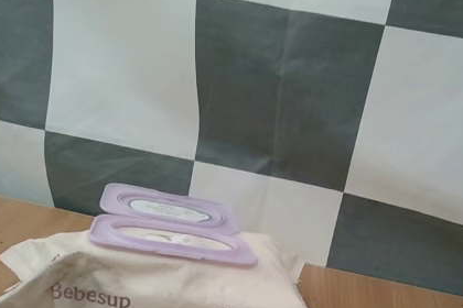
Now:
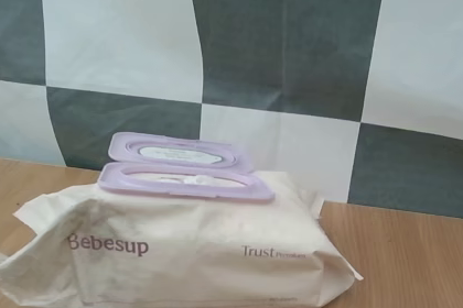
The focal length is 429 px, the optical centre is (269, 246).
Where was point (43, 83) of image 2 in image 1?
[42, 127]
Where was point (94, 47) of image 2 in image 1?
[96, 100]
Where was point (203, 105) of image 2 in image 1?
[195, 162]
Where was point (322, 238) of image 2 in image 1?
[300, 305]
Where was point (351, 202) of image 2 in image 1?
[329, 267]
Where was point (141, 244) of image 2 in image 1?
[123, 299]
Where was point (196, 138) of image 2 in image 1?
[186, 193]
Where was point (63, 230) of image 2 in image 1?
[48, 279]
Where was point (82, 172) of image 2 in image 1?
[69, 214]
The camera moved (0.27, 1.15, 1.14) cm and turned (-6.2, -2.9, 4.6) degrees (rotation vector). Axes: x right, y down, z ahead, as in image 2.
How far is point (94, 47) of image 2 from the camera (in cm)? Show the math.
Match in image 1: (96, 100)
Lens distortion: small
With the camera's turn undone = (96, 100) rotated by (6.2, 2.9, -4.6) degrees = (101, 64)
Parallax in y = 64 − 47 = 17 px
Pixels from centre = 64 − 246 = -182 px
Depth = (focal length × move down − pixels from centre × move ahead) / parallax = (429 × 1.15 − (-182) × 1.14) / 17 = (493.35 − (-207.48)) / 17 = 700.83 / 17 = 41.2 cm
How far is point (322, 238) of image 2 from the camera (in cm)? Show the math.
Match in image 1: (300, 305)
Lens distortion: small
With the camera's turn undone = (300, 305) rotated by (6.2, 2.9, -4.6) degrees = (324, 255)
Parallax in y = 255 − 238 = 17 px
Pixels from centre = 255 − 246 = 9 px
Depth = (focal length × move down − pixels from centre × move ahead) / parallax = (429 × 1.15 − 9 × 1.14) / 17 = (493.35 − 10.26) / 17 = 483.09 / 17 = 28.4 cm
